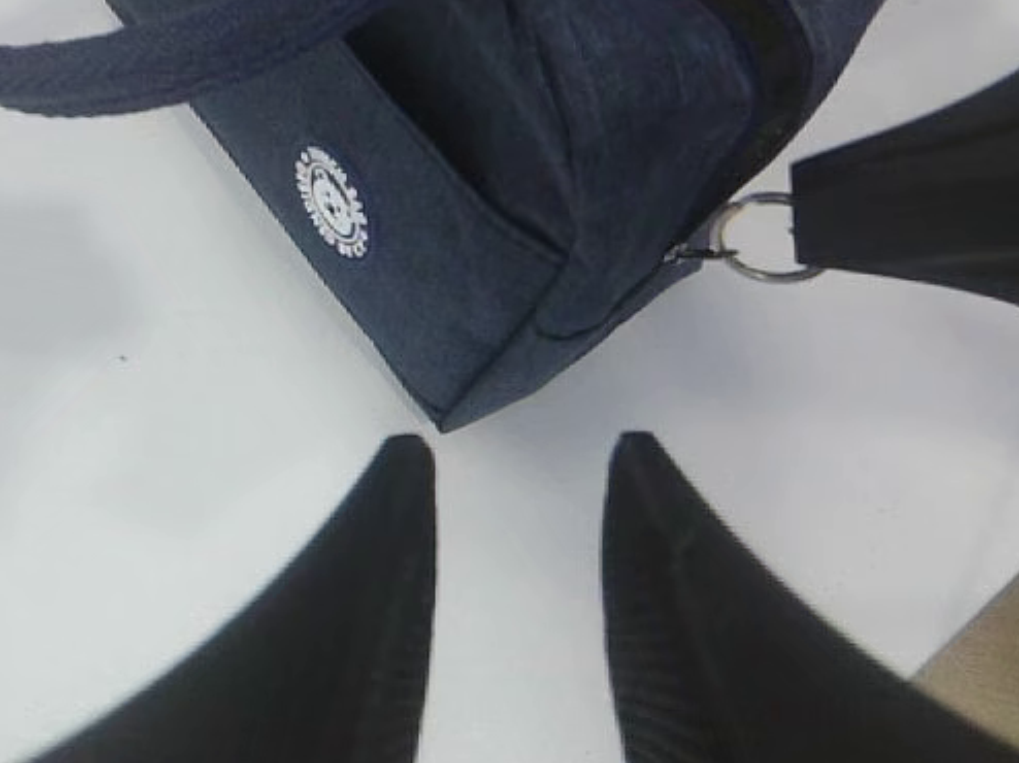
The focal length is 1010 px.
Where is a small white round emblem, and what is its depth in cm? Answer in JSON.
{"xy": [331, 198], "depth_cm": 27.5}
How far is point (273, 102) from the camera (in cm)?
26.8
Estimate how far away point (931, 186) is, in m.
0.21
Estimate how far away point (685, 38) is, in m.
0.20
